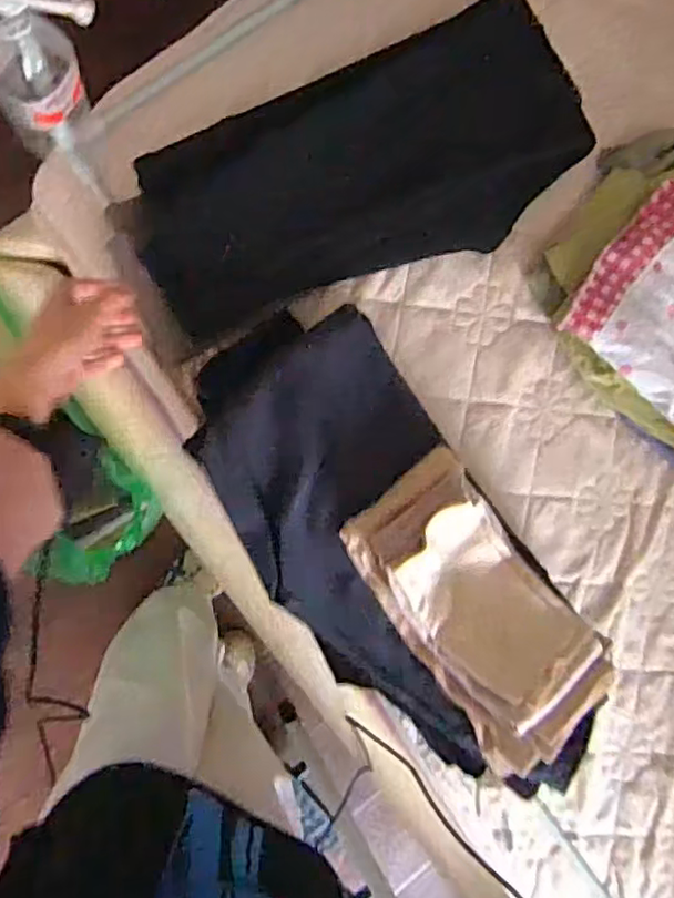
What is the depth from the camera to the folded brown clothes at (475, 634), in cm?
62.5
